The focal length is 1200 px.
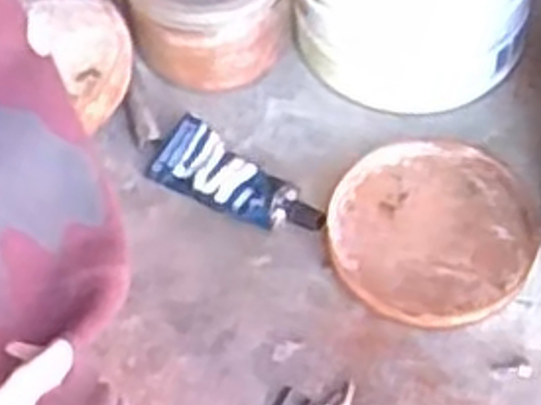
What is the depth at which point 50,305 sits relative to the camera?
11.09 inches

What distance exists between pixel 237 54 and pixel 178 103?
44 millimetres

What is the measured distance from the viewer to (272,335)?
1.837ft

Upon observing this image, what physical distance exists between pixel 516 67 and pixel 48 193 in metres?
0.389

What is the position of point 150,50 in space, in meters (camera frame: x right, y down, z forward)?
(-0.061, -0.078, 0.630)

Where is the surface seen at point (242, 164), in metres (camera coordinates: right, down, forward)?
(-0.013, -0.019, 0.601)

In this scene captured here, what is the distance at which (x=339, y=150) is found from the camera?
611 millimetres

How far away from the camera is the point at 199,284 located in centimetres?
57.7

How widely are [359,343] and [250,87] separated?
0.529ft

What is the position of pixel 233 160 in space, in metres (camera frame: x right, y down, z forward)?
(-0.018, -0.021, 0.602)

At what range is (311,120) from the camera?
0.628 meters

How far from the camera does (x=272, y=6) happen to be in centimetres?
61.4

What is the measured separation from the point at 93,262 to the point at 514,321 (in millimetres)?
307

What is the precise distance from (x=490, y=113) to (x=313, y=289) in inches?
5.51

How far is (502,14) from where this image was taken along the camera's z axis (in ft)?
1.920

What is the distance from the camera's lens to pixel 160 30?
1.997 feet

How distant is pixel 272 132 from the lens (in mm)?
625

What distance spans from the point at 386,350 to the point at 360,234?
0.197 ft
